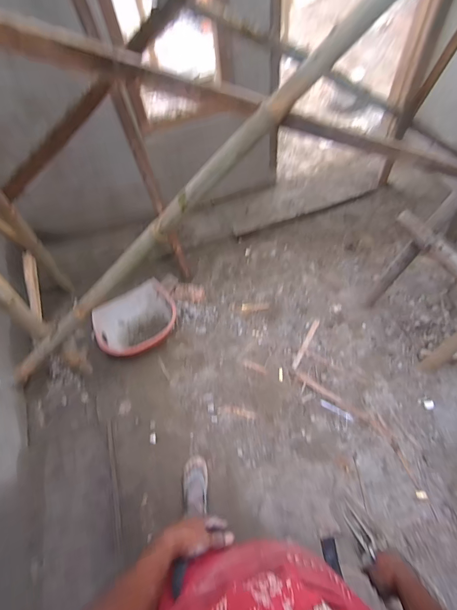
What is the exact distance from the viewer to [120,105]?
49.58 inches

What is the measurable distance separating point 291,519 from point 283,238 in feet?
4.619

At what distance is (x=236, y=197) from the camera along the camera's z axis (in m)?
2.006

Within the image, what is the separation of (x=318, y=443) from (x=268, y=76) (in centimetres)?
172.5

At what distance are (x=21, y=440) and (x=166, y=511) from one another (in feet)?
2.273

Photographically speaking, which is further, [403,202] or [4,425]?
[403,202]

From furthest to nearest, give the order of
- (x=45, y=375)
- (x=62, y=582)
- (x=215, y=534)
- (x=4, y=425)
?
(x=45, y=375), (x=4, y=425), (x=62, y=582), (x=215, y=534)

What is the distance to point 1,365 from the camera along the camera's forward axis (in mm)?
1435

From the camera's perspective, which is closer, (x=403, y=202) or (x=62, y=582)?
(x=62, y=582)

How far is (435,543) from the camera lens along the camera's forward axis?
1.274m

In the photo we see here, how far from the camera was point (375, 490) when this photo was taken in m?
1.358

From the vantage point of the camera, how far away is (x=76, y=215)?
189.5 centimetres

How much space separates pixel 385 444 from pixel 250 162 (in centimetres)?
162.7

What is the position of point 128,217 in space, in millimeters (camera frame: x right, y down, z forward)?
(-613, -533, 2033)

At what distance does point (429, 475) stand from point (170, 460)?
42.96 inches

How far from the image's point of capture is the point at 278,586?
37.8cm

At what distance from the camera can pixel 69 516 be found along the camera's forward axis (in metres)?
1.335

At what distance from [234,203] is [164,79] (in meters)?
1.286

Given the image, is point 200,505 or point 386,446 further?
point 386,446

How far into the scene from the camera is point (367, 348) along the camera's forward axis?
5.412 ft

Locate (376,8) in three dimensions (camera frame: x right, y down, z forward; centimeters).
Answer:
(31.8, -63.9, 71.4)

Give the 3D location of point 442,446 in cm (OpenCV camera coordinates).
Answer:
(91.8, 60.8, 142.4)

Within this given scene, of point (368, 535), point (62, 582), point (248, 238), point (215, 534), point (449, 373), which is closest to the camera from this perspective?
point (215, 534)
